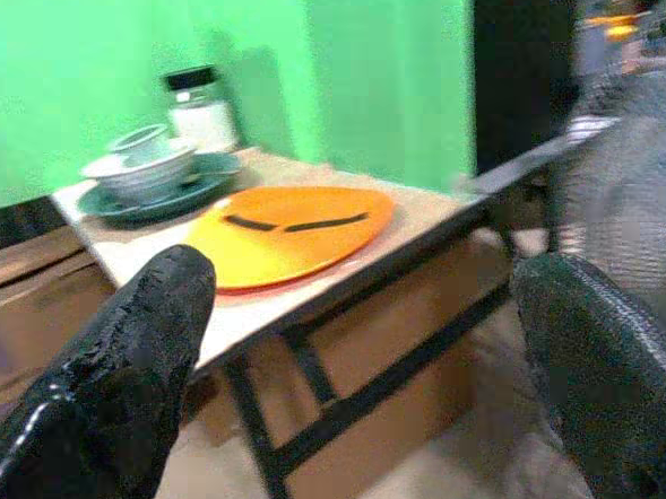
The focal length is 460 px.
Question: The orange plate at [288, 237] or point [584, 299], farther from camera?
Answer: orange plate at [288, 237]

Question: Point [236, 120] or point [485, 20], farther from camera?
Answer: point [236, 120]

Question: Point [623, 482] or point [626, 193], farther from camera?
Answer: point [626, 193]

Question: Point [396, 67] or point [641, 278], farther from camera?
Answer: point [396, 67]

